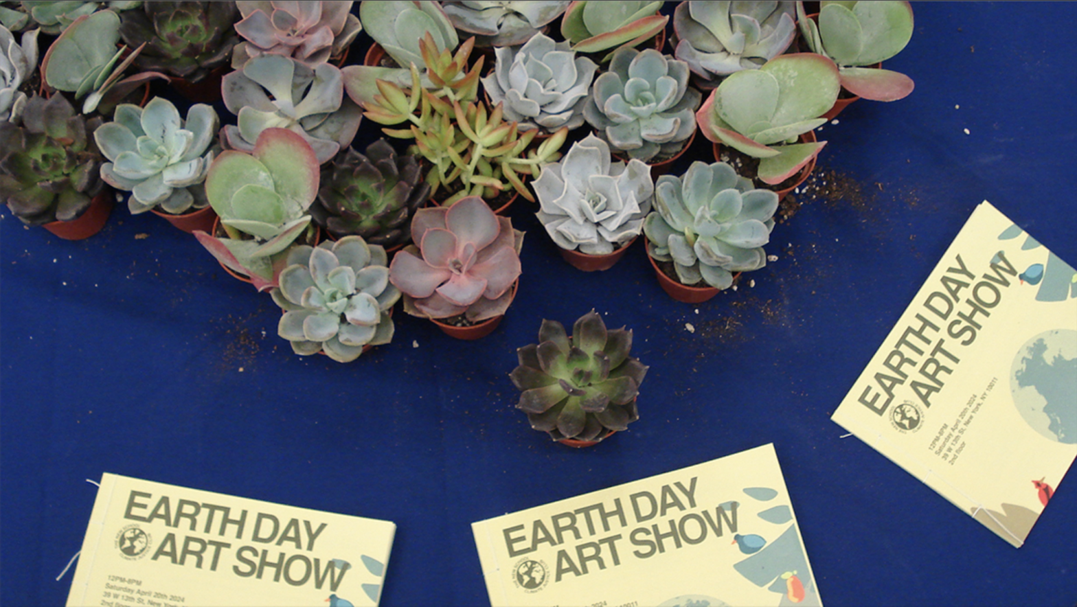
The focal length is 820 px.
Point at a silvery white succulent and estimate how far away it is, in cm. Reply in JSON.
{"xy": [290, 104], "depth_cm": 37.8}
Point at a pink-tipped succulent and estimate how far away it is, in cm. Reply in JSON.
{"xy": [459, 263], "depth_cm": 36.7}
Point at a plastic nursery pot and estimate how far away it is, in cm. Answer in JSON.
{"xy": [790, 181], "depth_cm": 40.2}
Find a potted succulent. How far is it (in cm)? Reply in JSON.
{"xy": [261, 204], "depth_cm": 35.5}
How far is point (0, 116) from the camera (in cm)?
38.0
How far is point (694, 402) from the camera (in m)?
0.409
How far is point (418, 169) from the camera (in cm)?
37.2
